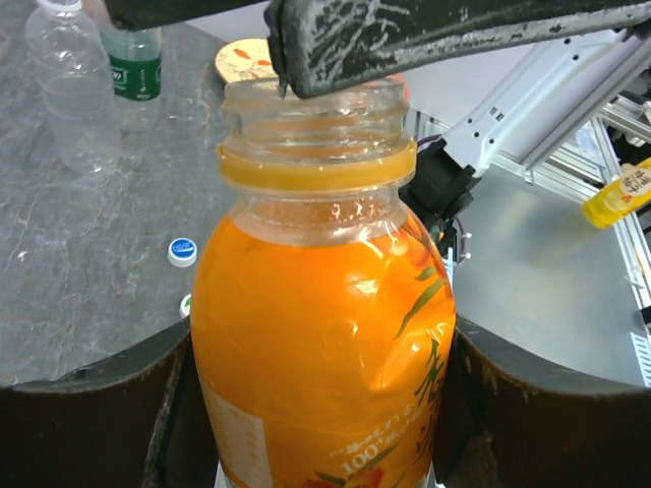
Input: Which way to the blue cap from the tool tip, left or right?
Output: Confirmed: left.
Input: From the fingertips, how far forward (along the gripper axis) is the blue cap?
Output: 193 millimeters more.
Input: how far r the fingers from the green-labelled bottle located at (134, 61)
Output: That's about 422 millimeters.
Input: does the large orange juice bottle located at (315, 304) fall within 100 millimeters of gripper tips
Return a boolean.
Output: true
